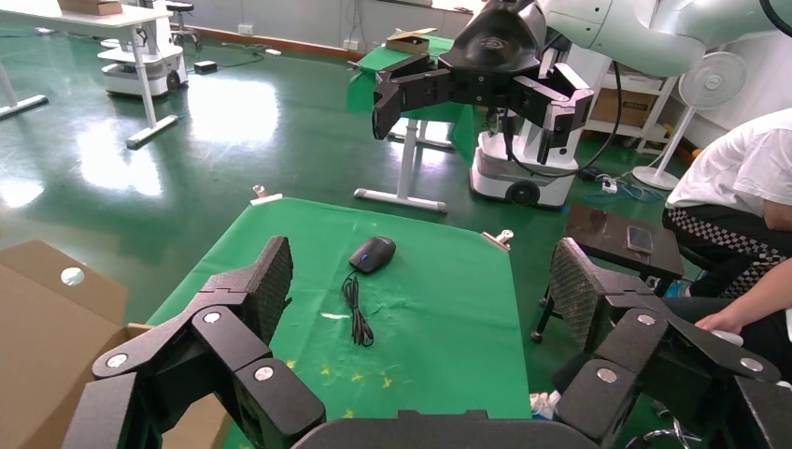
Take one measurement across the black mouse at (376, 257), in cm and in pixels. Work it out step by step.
Physical span ≈ 6.3 cm
Edge pixels: (363, 244), (384, 265)
Span in pixels = √((384 - 363)² + (265 - 244)²) = 30 px
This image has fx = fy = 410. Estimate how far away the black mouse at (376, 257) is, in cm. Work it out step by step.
Distance = focal length · physical span / span in pixels = 410 · 6.3 / 30 = 86.1 cm
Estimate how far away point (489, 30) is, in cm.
35.5
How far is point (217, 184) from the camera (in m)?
2.351
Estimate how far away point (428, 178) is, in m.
2.777
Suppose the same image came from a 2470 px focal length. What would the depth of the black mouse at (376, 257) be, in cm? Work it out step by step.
Distance = focal length · physical span / span in pixels = 2470 · 6.3 / 30 = 518.7 cm
